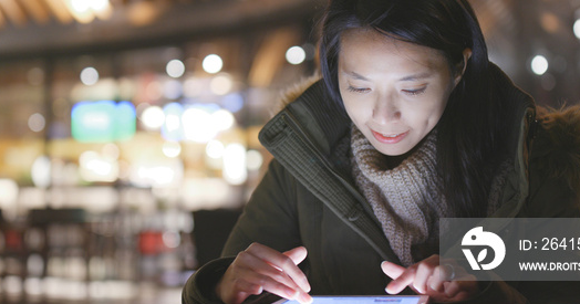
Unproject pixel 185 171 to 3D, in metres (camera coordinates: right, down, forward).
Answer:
(-1.56, 0.30, 9.84)

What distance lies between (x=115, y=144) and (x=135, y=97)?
0.79 metres

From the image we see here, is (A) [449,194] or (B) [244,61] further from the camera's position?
(B) [244,61]

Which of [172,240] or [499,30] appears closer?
[499,30]

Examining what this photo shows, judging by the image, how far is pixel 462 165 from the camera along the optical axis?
1.54m

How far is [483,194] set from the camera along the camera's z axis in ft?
5.10

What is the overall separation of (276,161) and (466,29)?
0.61 m

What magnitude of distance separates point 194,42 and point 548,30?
17.7ft

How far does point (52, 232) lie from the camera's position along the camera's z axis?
9.70m

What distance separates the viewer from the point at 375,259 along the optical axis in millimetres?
1572

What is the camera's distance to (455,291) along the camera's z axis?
122 cm

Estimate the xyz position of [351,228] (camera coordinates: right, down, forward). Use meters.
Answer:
(0.15, 0.18, 1.58)

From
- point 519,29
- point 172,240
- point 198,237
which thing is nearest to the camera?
point 198,237

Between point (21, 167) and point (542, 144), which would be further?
point (21, 167)

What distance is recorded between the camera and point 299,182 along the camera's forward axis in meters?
1.69

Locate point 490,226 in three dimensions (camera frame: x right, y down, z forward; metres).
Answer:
(0.41, 0.15, 1.38)

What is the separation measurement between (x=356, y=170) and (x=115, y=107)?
9003 mm

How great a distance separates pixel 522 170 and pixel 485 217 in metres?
0.24

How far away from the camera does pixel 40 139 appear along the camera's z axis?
10422mm

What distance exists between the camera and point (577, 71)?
499 cm

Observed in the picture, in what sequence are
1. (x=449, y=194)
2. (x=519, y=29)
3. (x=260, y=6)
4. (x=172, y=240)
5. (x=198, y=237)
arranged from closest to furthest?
(x=449, y=194) → (x=198, y=237) → (x=519, y=29) → (x=260, y=6) → (x=172, y=240)

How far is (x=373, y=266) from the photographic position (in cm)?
157

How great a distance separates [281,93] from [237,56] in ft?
25.0
